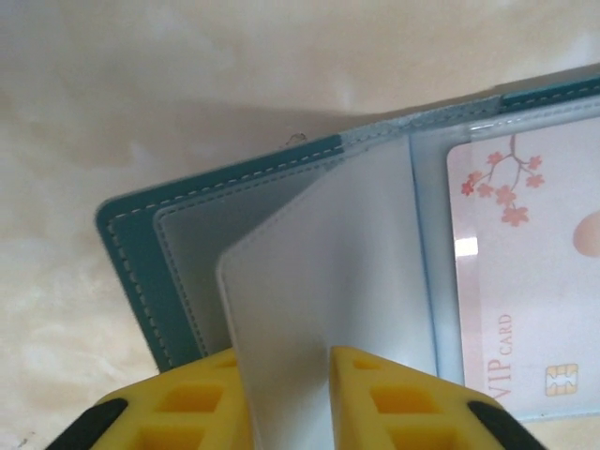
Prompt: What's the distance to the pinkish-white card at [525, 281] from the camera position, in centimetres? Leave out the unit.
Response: 9.6

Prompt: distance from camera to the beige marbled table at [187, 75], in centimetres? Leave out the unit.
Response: 9.5

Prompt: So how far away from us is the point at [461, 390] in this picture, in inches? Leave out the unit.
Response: 2.6

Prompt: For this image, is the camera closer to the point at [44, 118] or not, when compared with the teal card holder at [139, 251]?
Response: no

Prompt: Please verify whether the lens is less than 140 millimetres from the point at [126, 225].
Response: yes

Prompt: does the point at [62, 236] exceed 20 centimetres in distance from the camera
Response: no

